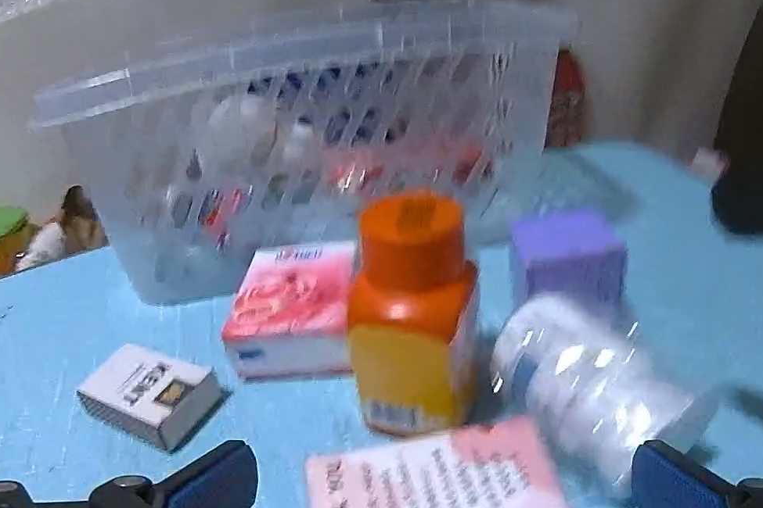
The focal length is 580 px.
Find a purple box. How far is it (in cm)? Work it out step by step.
Location: (569, 252)
Opposite edges: (511, 256), (626, 258)
Size in pixels = sqrt((626 - 511)**2 + (258 - 256)**2) = 115 px
Real size ~ 4.2 cm
Depth = focal length * real size / size in pixels = 580 * 4.2 / 115 = 21.2 cm
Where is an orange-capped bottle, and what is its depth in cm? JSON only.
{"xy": [416, 322], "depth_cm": 17.0}
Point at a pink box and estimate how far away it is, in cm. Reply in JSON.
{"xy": [291, 318], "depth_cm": 22.3}
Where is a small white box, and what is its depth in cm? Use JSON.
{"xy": [150, 396], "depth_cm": 20.5}
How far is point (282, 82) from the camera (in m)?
0.227
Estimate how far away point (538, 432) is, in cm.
17.6
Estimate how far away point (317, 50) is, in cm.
21.9
